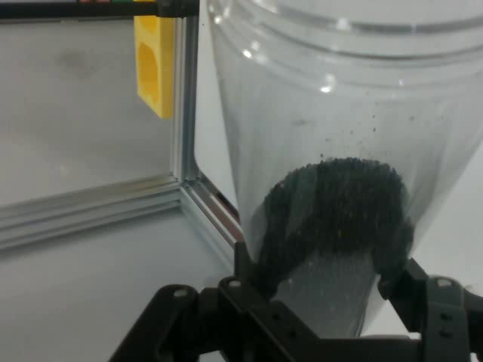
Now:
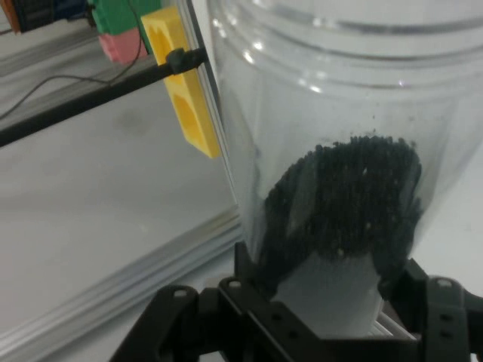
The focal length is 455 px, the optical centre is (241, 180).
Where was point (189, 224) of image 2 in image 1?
[114, 180]
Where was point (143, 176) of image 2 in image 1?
[75, 120]
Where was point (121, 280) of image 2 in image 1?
[28, 213]
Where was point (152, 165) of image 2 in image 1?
[87, 112]
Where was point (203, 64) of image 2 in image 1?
[185, 19]
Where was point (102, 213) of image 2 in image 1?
[20, 143]
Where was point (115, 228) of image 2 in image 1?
[32, 163]
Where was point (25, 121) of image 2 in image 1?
out of view
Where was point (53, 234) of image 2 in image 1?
out of view
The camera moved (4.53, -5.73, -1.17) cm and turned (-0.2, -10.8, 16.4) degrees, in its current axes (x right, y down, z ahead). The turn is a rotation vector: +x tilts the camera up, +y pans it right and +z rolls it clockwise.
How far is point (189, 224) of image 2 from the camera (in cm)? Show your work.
In image 1: (114, 180)
Lens distortion: small
Corrected for the turn = (114, 180) rotated by (0.2, 10.8, -16.4) degrees = (206, 201)
Parallax in y = 201 − 224 = -23 px
Pixels from centre = 201 − 180 = 21 px
Depth = (focal length × move down − pixels from centre × move ahead) ÷ parallax = (455 × (-5.73) − 21 × (-1.17)) ÷ (-23) = (-2607.15 − (-24.57)) ÷ (-23) = -2582.58 ÷ (-23) = 112.3 cm
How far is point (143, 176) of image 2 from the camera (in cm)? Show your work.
In image 1: (75, 120)
Lens distortion: small
Corrected for the turn = (75, 120) rotated by (0.2, 10.8, -16.4) degrees = (156, 157)
Parallax in y = 157 − 176 = -19 px
Pixels from centre = 157 − 180 = -23 px
Depth = (focal length × move down − pixels from centre × move ahead) ÷ parallax = (455 × (-5.73) − (-23) × (-1.17)) ÷ (-19) = (-2607.15 − 26.91) ÷ (-19) = -2634.06 ÷ (-19) = 138.6 cm
